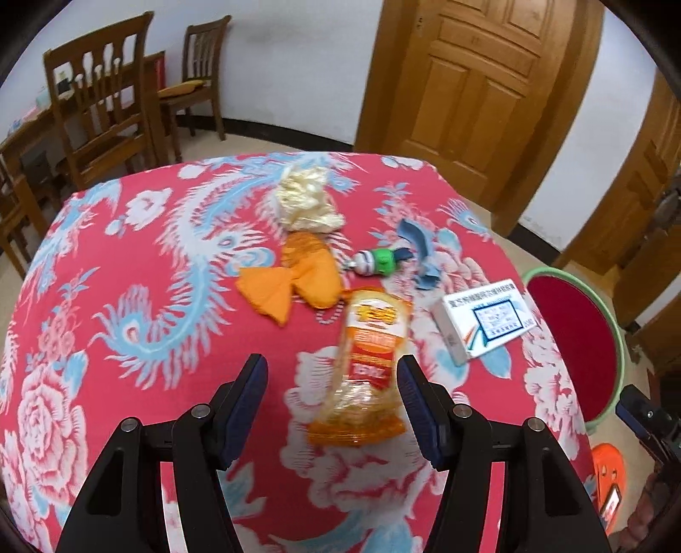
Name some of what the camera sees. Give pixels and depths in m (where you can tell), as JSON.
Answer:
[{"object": "cream crumpled wad", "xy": [307, 204], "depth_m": 0.183}, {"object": "red flowered tablecloth", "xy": [128, 298], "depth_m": 0.159}, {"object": "blue scrap", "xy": [419, 251], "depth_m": 0.225}, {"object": "green-capped tube", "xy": [379, 262], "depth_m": 0.189}, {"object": "wooden door", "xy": [473, 77]}, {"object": "orange snack bag", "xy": [366, 366], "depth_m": 0.138}]

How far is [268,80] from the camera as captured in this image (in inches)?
45.05

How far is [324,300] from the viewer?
170mm

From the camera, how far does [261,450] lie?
0.399ft

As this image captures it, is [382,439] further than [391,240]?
No

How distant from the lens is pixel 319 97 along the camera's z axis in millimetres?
1150

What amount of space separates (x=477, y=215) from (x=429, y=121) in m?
0.601

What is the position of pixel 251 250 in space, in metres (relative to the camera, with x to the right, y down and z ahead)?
(-0.067, -0.033, 0.203)

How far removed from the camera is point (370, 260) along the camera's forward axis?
0.189 m

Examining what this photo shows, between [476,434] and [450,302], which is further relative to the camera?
[450,302]

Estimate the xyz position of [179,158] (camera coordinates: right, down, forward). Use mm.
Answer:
(-938, -800, 1238)

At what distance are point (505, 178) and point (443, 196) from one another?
1.312m

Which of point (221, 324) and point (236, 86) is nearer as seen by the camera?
point (221, 324)

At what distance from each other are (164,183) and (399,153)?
1.464 m

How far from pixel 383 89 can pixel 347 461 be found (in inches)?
55.97

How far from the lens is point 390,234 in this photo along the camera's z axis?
0.237m

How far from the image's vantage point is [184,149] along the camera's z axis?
53.79 inches

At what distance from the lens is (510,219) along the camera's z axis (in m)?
1.134
